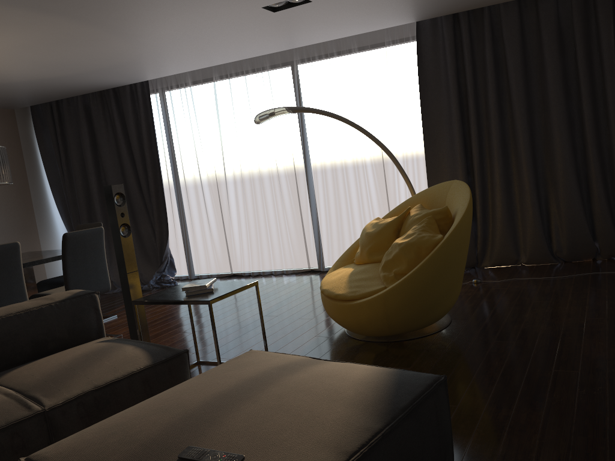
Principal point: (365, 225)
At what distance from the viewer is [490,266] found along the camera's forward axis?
545cm

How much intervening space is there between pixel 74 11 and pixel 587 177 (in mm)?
4465

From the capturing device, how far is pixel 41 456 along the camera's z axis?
1.70 meters

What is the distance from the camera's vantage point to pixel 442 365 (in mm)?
3041

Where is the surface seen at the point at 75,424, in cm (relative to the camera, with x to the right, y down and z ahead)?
(-119, 82, 217)

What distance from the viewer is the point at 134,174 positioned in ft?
22.4

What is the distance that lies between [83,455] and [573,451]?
68.4 inches

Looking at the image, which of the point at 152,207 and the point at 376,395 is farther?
the point at 152,207

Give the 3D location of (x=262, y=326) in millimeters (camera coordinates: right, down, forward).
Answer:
(-655, 639, 3340)

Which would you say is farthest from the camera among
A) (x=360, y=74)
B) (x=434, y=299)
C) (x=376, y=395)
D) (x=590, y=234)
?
(x=360, y=74)

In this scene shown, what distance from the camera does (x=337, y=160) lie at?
607cm

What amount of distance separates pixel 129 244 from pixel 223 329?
4.04 feet

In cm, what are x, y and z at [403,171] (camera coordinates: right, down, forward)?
(35, -49, 476)

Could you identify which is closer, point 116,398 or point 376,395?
point 376,395

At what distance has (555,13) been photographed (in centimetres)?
476

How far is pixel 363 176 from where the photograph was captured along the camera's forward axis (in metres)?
6.01

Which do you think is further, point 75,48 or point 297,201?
point 297,201

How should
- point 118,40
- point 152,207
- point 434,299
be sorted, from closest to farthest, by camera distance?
point 434,299 < point 118,40 < point 152,207

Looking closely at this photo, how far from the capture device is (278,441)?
1544 millimetres

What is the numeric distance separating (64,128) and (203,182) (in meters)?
2.19

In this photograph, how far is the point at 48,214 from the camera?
731cm

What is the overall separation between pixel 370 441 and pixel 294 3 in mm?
3580

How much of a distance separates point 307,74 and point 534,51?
8.17 feet
